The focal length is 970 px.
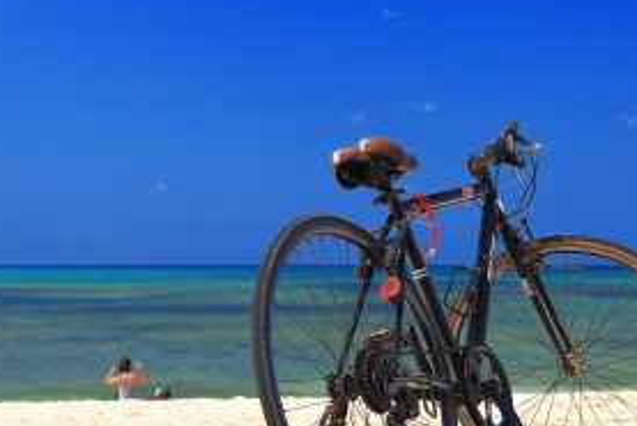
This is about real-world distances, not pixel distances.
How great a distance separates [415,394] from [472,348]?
595 millimetres

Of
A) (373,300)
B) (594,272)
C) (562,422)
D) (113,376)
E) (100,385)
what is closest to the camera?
(373,300)

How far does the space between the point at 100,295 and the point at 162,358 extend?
125 feet

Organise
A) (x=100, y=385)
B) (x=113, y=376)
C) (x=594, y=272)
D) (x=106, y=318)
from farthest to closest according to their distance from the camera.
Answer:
(x=106, y=318) → (x=100, y=385) → (x=113, y=376) → (x=594, y=272)

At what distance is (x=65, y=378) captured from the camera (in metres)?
15.2

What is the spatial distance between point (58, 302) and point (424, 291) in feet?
145

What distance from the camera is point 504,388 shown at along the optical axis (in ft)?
15.0

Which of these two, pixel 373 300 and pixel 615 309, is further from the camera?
pixel 615 309

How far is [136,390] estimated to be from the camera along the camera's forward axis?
40.7ft

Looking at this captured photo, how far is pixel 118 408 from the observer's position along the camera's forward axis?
26.2 ft

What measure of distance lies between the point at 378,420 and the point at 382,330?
12.8 feet

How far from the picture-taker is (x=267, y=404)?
321cm

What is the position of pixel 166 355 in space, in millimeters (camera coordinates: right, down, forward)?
(-3043, 2870, 19424)

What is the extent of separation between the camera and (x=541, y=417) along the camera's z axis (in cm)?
817

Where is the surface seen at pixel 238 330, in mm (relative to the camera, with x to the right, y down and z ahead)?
(-2169, 3175, 26124)

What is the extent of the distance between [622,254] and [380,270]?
169 cm

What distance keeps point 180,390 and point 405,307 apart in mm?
10079

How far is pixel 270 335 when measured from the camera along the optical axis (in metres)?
3.28

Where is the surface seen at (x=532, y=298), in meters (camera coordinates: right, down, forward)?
(1.10, 0.44, 5.02)

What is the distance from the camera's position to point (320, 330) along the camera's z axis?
157 inches

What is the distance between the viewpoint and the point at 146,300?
47.2m

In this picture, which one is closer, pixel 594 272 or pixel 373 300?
pixel 373 300
